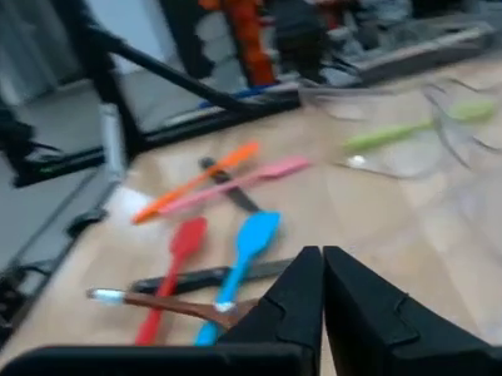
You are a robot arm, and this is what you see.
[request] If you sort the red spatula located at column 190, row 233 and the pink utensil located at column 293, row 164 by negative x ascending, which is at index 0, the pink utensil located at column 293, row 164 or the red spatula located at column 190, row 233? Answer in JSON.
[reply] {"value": "the pink utensil"}
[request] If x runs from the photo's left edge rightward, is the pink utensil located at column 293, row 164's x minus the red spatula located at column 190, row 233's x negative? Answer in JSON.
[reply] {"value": "no"}
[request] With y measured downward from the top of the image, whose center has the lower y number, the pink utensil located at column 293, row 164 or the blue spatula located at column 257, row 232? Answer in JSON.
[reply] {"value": "the pink utensil"}
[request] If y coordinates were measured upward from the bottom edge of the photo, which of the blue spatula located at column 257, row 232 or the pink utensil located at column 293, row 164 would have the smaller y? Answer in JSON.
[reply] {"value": "the blue spatula"}
